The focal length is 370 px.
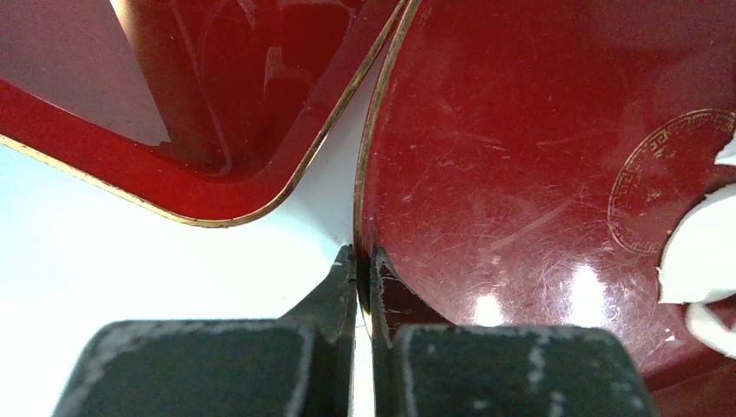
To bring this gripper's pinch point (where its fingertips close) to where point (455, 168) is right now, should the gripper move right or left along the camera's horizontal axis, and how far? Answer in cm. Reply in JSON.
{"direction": "right", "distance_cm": 3.2}

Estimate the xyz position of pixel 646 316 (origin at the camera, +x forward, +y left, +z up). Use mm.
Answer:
(194, -145, -57)

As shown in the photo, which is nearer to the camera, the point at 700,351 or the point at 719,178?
the point at 719,178

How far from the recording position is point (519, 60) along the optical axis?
0.126m

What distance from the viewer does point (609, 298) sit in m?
0.184

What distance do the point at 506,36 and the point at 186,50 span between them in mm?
104

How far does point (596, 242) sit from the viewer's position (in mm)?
169

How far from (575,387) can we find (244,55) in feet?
0.420

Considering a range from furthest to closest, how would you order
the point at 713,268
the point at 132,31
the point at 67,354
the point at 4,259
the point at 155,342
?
the point at 713,268 > the point at 67,354 > the point at 4,259 > the point at 132,31 > the point at 155,342

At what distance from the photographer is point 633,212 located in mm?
166

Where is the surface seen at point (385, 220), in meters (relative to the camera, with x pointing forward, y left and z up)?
(0.135, -0.005, -0.004)

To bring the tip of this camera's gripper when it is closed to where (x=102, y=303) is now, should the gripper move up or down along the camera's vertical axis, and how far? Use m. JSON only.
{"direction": "down", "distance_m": 0.020}

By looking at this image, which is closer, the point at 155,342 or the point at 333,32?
the point at 155,342

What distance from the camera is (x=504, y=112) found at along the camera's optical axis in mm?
132

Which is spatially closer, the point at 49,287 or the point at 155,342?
the point at 155,342

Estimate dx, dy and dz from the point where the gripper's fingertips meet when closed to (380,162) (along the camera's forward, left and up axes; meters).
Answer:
(-0.022, -0.005, 0.035)

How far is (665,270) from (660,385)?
8.3 cm

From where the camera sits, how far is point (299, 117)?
134mm

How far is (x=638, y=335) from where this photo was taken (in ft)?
0.654

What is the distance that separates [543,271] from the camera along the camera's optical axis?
16.6cm

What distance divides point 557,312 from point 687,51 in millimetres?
119

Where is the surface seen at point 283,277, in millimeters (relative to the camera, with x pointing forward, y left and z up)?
(160, 37, -29)

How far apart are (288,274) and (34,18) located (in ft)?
0.384

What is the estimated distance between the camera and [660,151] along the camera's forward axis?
0.156 meters

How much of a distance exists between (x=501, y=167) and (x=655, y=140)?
7.2 cm

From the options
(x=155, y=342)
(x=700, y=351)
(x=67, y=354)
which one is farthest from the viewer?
(x=700, y=351)

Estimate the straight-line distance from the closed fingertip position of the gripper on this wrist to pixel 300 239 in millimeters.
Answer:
28
